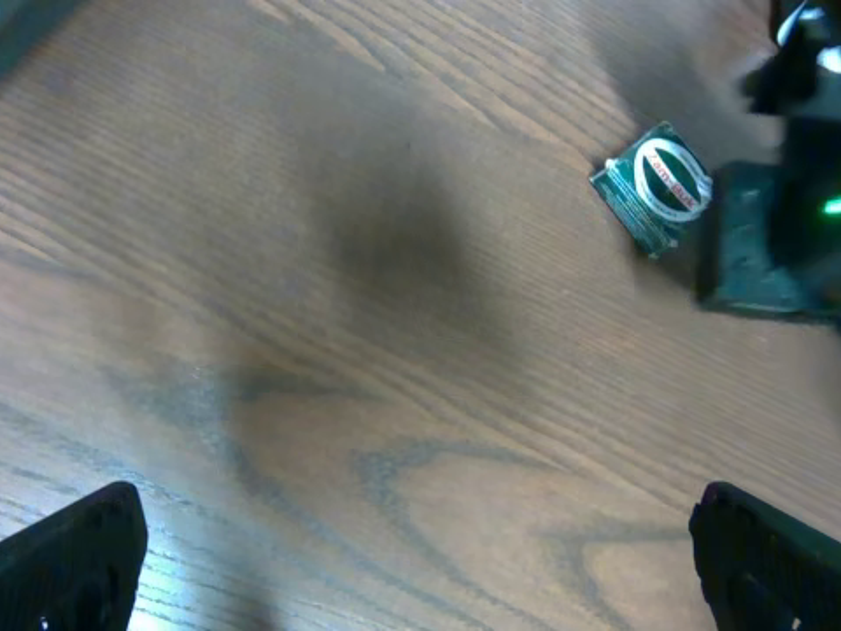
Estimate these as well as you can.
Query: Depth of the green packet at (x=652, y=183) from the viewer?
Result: 0.339 metres
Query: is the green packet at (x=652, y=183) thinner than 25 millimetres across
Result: no
